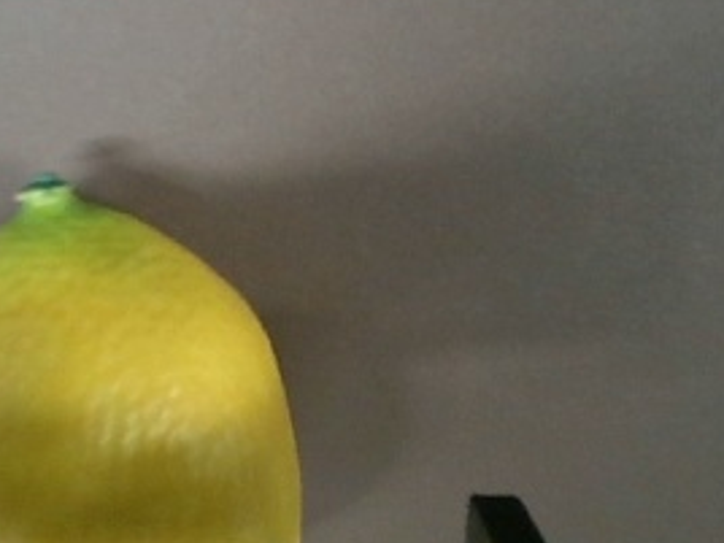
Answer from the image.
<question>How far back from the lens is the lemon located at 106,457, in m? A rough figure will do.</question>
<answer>The depth is 0.15 m.</answer>
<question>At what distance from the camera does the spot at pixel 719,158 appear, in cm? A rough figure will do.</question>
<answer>18 cm or so.</answer>
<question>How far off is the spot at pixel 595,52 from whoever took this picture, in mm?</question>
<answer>About 170 mm.</answer>
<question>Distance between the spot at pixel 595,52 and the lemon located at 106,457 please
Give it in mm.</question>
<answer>Approximately 98 mm.</answer>
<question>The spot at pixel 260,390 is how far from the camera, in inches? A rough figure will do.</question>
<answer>I'd estimate 6 in.</answer>
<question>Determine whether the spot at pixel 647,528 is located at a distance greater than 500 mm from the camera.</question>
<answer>No</answer>
